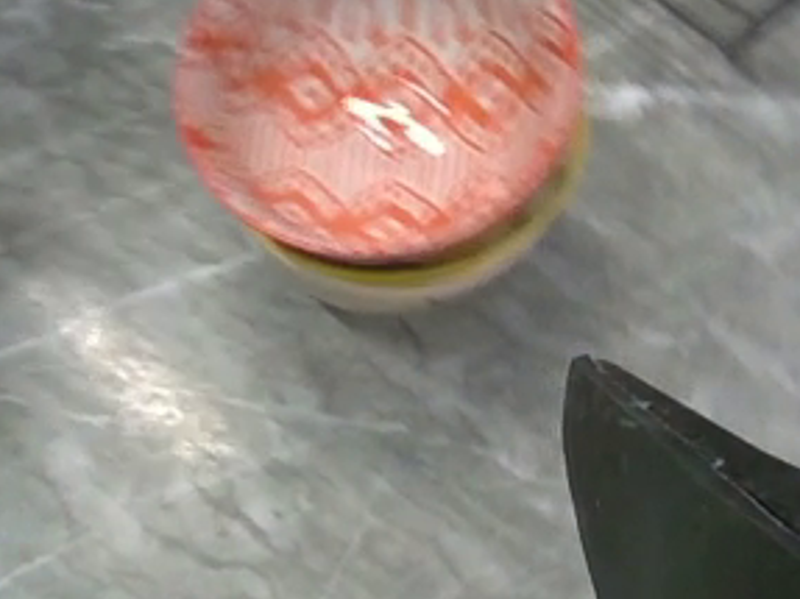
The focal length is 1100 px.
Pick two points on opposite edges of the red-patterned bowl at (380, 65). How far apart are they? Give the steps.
Real span ≈ 11.8 cm
Edges: (177, 82), (581, 82)
Span in pixels = 581 − 177 = 404 px
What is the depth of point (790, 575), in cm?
8.2
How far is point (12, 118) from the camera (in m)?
0.443
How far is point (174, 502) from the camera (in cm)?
38.1
